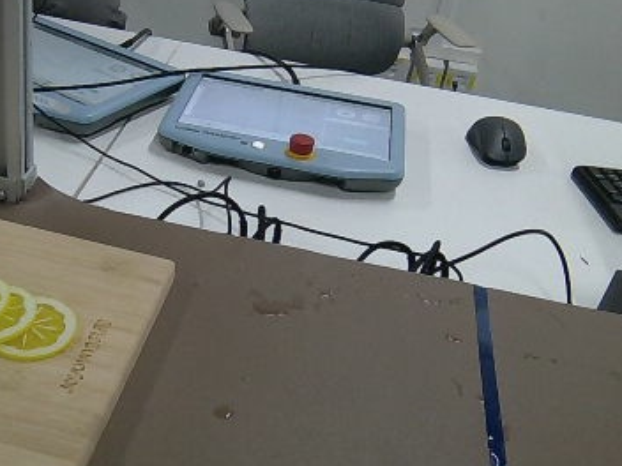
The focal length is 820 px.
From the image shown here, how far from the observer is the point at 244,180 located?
95.4cm

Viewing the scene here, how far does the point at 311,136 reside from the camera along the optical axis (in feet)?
3.351

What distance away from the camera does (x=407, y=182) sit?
1.027m

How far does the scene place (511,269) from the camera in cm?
90.0

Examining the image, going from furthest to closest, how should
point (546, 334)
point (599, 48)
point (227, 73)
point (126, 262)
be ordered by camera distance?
point (599, 48)
point (227, 73)
point (546, 334)
point (126, 262)

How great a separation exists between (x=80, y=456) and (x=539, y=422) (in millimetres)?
300

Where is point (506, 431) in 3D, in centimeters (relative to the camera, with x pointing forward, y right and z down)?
(53.4, 12.4, 12.8)

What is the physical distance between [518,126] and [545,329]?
0.563m

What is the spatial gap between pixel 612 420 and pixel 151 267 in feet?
1.083

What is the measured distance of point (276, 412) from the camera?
1.664ft

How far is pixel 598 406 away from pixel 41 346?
0.371 metres

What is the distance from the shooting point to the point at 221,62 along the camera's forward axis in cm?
122.8

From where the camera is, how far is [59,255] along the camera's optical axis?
1.864ft

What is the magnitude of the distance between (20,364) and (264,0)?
165.1 cm

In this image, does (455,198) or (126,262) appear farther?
(455,198)

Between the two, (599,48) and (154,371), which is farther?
(599,48)

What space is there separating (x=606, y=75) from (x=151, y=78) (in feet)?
6.125

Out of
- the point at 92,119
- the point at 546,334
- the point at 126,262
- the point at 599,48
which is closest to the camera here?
the point at 126,262

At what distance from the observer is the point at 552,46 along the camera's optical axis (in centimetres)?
254.3

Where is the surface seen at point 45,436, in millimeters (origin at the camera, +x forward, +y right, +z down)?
(429, -145, 112)

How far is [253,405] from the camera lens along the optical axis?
508 mm

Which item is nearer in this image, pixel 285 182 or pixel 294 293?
pixel 294 293

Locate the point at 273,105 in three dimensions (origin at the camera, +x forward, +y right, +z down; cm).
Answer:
(108.0, -5.1, -16.7)
